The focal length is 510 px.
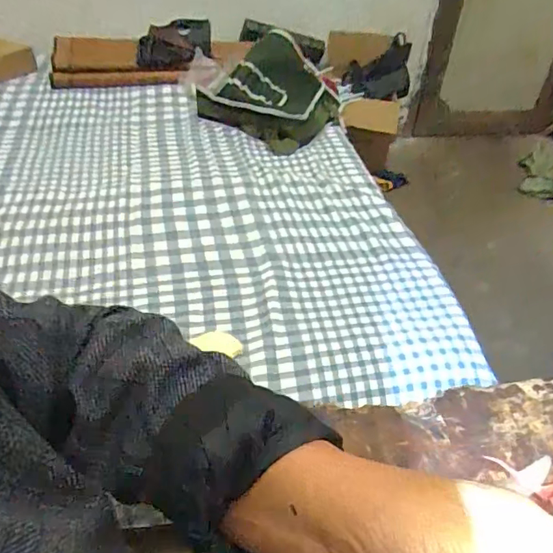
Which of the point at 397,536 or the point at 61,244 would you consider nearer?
the point at 397,536

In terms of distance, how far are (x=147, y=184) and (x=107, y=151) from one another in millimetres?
264

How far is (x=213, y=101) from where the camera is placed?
1.57 metres

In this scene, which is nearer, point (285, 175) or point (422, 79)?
point (285, 175)

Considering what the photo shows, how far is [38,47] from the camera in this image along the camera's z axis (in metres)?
1.84

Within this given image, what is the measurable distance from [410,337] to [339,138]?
0.83 meters

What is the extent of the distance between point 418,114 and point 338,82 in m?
0.98

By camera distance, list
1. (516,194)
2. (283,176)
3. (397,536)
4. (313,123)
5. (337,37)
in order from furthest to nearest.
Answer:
(516,194) → (337,37) → (313,123) → (283,176) → (397,536)

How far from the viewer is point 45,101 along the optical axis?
5.527 ft

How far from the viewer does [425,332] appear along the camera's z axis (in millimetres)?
943

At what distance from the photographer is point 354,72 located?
2143 mm

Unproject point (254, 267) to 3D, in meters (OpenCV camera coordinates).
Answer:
(-0.048, -0.016, 1.075)

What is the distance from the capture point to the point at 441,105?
273.5cm

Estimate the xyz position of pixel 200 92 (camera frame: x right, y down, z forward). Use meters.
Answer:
(-0.234, -0.556, 1.601)

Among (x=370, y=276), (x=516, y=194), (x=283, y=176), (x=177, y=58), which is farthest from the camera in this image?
(x=516, y=194)

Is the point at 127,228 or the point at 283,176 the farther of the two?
the point at 283,176

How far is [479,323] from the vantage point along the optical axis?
190.7 centimetres

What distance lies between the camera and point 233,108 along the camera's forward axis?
1572mm

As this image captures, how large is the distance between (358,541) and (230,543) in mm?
86

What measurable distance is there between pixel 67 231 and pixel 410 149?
6.592 ft

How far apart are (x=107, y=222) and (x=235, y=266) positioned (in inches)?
13.69

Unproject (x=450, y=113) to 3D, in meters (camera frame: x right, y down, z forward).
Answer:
(0.905, -0.840, 2.728)

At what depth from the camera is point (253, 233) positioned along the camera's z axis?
3.835 feet
